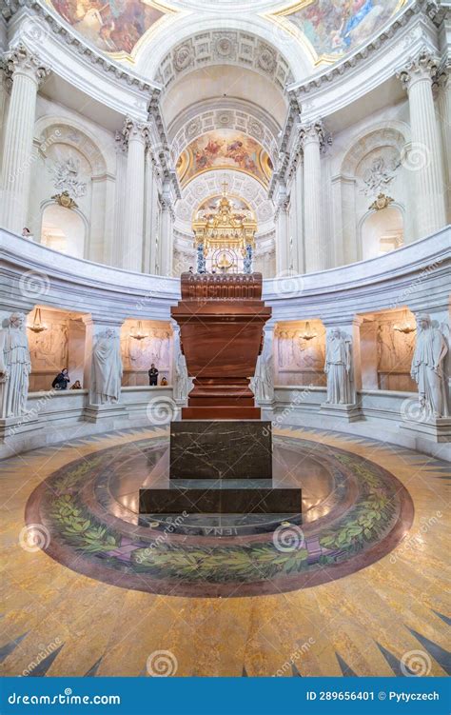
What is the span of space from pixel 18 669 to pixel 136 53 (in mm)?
19560

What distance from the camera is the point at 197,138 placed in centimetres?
2223

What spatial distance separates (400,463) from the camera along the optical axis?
17.6 feet

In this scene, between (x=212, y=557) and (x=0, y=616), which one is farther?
(x=212, y=557)

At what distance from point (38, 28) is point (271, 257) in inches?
721

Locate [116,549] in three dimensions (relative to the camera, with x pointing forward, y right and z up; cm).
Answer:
(268, -95, -167)

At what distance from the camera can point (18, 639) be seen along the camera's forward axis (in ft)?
5.89

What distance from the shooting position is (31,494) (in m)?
3.98

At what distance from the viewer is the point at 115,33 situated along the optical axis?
13.1 meters

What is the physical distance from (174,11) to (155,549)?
69.2ft

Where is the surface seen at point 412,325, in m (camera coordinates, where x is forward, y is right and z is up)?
(8.95, 5.42, 0.94)

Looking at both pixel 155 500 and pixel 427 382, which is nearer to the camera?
pixel 155 500

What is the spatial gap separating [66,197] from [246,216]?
16.1 m

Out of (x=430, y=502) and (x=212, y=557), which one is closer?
(x=212, y=557)

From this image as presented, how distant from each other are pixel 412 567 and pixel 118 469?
3969 mm

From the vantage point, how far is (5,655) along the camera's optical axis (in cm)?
169

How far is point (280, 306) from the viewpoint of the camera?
33.7 feet

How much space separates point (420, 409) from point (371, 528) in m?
4.51

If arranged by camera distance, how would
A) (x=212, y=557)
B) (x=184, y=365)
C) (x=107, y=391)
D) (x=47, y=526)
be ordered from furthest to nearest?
(x=184, y=365) → (x=107, y=391) → (x=47, y=526) → (x=212, y=557)

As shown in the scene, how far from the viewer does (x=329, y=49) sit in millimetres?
13336

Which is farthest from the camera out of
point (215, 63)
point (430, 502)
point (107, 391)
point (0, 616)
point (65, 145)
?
point (215, 63)

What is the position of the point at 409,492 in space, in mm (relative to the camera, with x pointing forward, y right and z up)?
(4051, 2417, -1773)

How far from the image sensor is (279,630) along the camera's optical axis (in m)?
1.86
